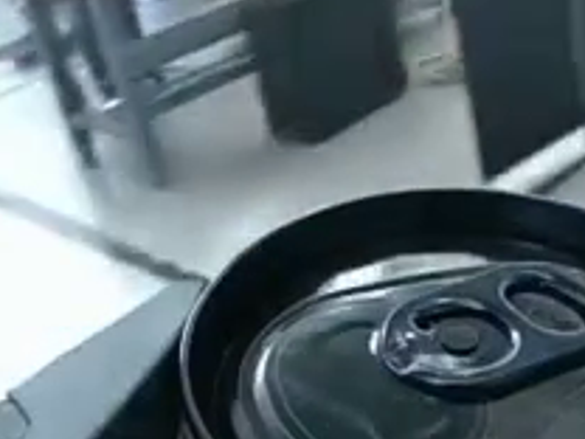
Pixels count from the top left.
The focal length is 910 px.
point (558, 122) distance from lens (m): 2.9
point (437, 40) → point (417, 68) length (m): 0.3
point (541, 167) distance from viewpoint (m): 2.9
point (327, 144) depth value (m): 3.6
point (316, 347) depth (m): 0.1
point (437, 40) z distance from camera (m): 4.2
